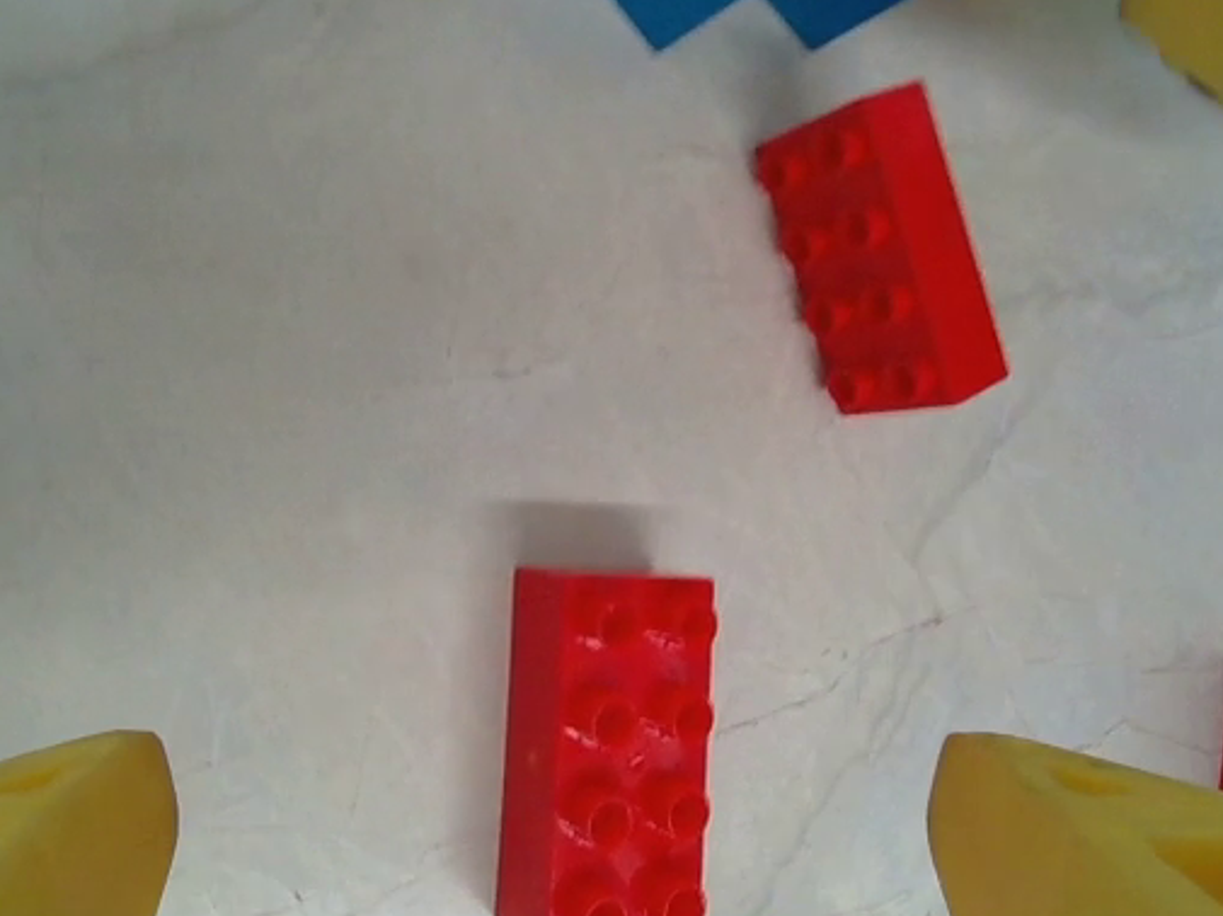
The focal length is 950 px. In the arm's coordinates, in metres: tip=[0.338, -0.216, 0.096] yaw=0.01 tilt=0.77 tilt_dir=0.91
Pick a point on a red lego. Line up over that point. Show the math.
Red lego: at (604, 813)
Where the gripper would land: (319, 689)
Gap right in the picture ≈ 0.042 m
Gap up in the picture ≈ -0.021 m
Picture right, in the arm's axes = (cos(yaw), sin(yaw)) = (cos(0.01), sin(0.01)) = (1.000, 0.010)
Picture up, in the arm's axes = (-sin(yaw), cos(yaw)) = (-0.010, 1.000)
Move = gap right × picture right + gap up × picture up = 0.042 × (1.000, 0.010) + (-0.021) × (-0.010, 1.000) = (0.042, -0.021) m
New position = tip + move = (0.338, -0.216) + (0.042, -0.021) = (0.380, -0.237) m
Length of the move = √(0.042² + (-0.021)²) = 0.047 m
Already lined up (within 0.02 m)? 0.047 ≥ 0.02, so no
